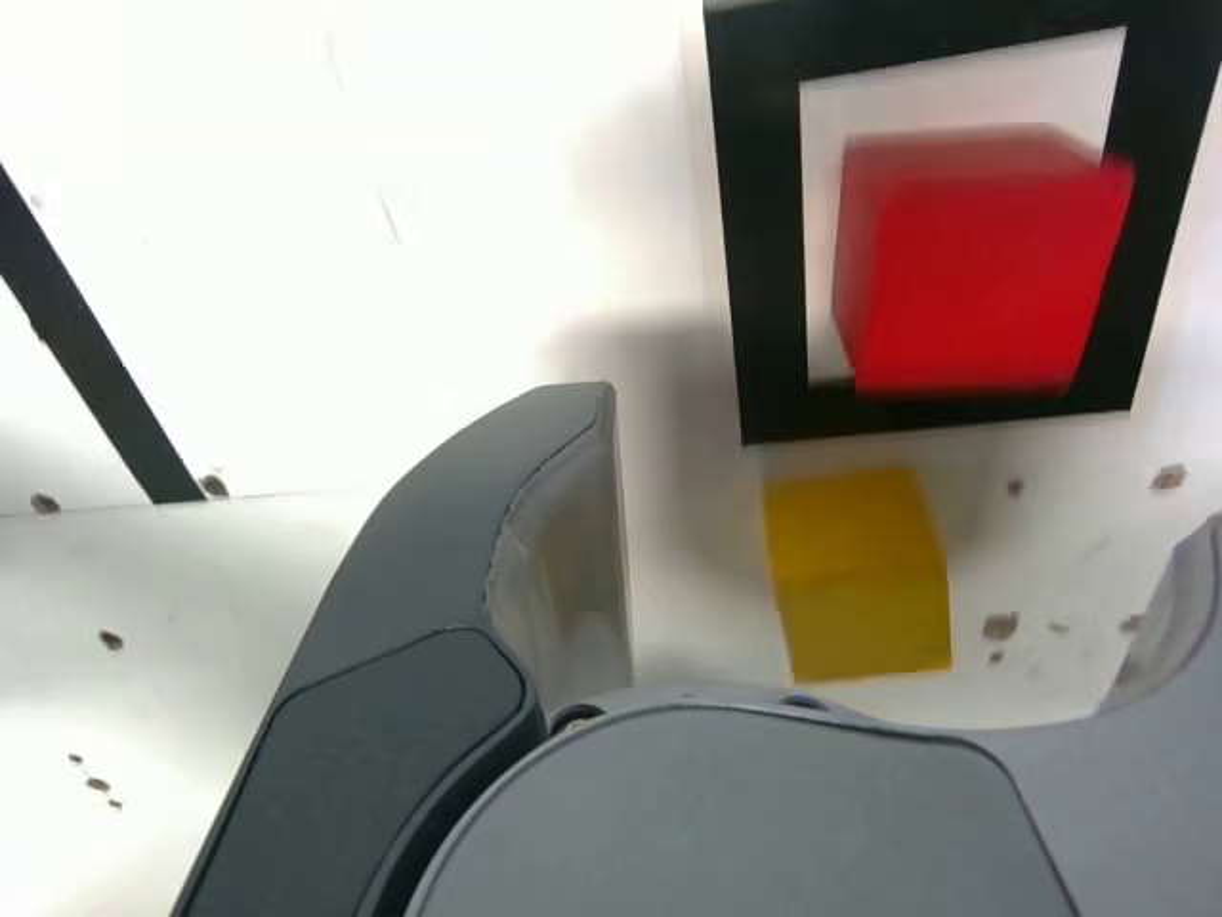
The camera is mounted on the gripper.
The estimated width of the red cube at x=974, y=237 is five centimetres.
The estimated depth of the red cube at x=974, y=237 from the camera is thirteen centimetres.
